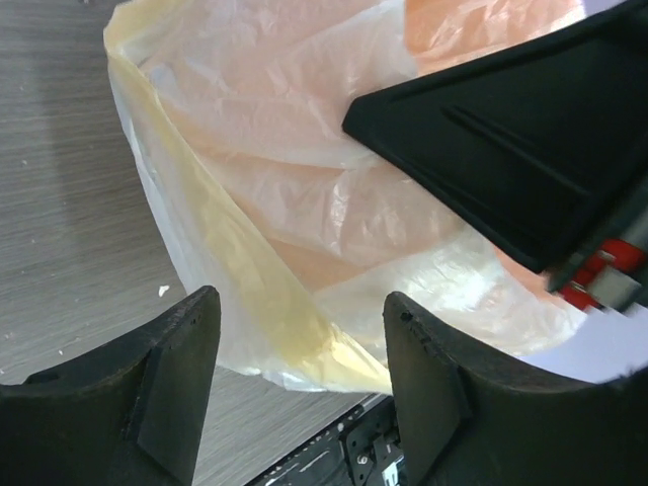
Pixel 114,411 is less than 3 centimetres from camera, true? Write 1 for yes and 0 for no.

0

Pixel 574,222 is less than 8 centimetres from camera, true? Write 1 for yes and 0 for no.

0

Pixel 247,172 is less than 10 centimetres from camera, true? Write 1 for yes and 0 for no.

0

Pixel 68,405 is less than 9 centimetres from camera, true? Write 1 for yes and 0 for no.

1

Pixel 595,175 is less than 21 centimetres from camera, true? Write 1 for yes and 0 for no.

1

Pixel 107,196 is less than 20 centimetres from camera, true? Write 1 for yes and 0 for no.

0

